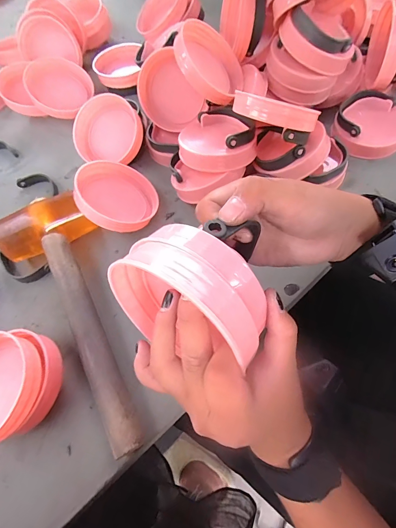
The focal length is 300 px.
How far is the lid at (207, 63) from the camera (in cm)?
37.7
